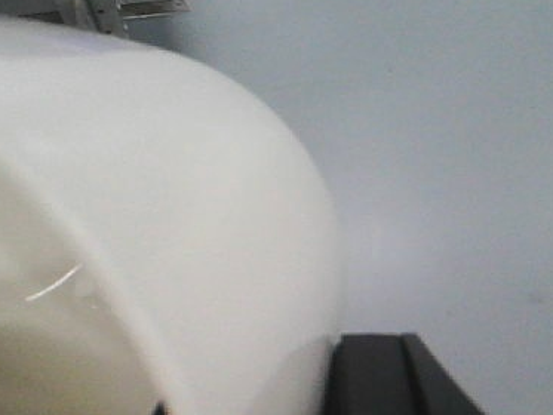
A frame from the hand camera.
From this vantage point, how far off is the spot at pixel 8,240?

Roughly 16.4 cm.

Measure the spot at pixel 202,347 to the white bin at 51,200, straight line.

Roughly 2.3 cm.

